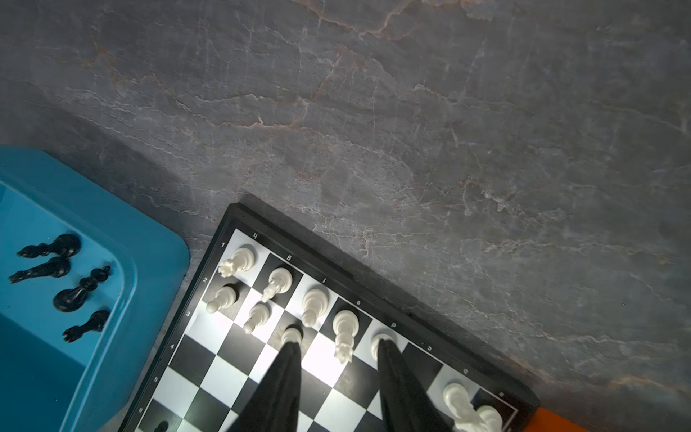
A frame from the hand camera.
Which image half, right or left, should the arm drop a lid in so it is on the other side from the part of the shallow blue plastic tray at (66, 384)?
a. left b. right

b

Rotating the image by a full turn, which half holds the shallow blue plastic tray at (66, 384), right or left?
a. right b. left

b

